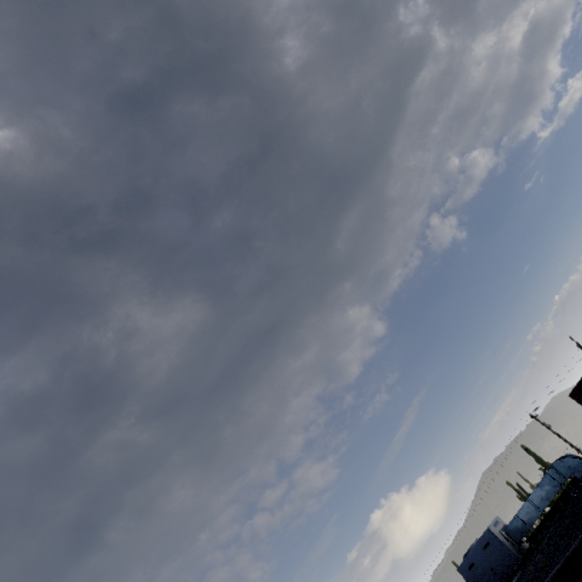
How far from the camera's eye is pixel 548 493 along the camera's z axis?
36.8 ft

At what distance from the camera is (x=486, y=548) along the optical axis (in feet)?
38.4

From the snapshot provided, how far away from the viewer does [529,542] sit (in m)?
12.6

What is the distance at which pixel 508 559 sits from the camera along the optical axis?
11.4 m
